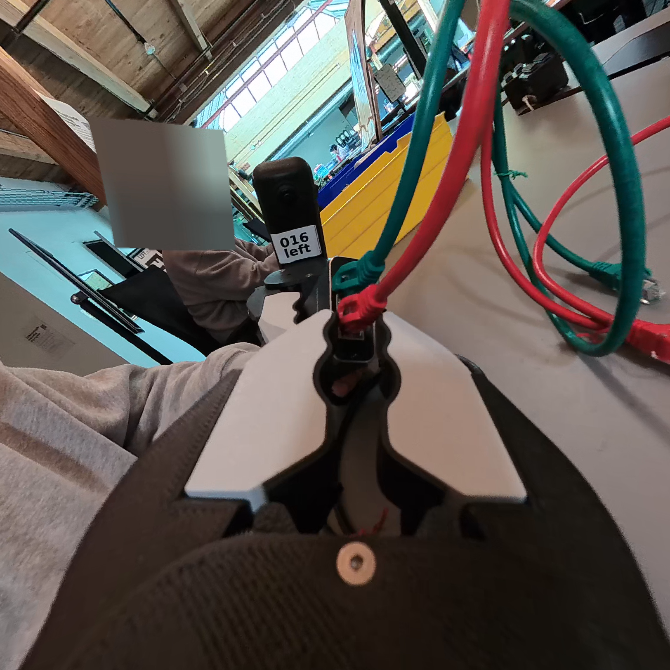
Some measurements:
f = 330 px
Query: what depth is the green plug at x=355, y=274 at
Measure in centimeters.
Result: 14.3 cm
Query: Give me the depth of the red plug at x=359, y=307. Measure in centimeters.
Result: 13.1 cm
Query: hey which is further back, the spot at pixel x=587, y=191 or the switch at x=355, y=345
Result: the spot at pixel x=587, y=191
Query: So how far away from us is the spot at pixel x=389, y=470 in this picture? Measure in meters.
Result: 0.072 m
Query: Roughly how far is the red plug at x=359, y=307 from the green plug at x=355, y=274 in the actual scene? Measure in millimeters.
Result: 19 mm
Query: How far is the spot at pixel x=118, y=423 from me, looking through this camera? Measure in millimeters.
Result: 383 mm
